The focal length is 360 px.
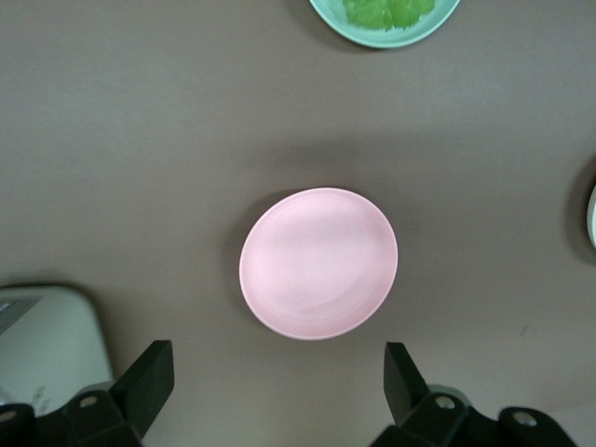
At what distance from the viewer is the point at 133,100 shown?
1.248 feet

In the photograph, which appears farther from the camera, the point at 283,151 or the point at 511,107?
the point at 511,107

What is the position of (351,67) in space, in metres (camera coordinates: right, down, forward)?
(0.058, -0.183, 0.411)

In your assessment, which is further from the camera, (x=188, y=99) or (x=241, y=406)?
(x=241, y=406)

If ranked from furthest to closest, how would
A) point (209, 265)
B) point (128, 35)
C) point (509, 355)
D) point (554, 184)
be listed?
point (509, 355)
point (554, 184)
point (209, 265)
point (128, 35)

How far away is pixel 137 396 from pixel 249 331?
0.36 metres

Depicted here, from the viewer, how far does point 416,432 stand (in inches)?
3.65

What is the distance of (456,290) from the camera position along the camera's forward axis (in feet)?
1.70

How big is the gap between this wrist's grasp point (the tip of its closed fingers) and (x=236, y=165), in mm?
294

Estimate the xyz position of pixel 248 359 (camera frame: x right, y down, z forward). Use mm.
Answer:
(-71, 179, 487)

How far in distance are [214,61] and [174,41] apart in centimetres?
4.4

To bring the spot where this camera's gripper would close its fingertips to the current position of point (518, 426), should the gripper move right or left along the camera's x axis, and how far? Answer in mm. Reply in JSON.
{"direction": "right", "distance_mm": 67}

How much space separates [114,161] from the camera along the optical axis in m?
0.39

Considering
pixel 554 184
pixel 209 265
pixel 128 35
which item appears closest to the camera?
pixel 128 35

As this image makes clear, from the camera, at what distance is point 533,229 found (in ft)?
1.69

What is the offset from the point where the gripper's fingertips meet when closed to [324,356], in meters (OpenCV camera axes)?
(0.044, 0.119, 0.344)

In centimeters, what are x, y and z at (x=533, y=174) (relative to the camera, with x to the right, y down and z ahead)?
(31.8, -7.2, 49.0)

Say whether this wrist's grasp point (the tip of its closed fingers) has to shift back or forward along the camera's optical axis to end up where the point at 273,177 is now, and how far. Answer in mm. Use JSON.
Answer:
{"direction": "forward", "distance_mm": 265}

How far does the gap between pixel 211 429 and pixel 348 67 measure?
511 mm

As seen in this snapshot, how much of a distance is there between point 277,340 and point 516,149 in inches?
16.08

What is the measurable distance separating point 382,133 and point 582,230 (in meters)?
0.35

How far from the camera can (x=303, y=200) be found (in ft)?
1.43

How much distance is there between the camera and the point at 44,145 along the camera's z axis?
0.38m

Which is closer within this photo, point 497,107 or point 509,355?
point 497,107

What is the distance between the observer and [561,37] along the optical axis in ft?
1.47

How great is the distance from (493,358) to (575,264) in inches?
7.47

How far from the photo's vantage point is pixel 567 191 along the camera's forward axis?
50.7 centimetres
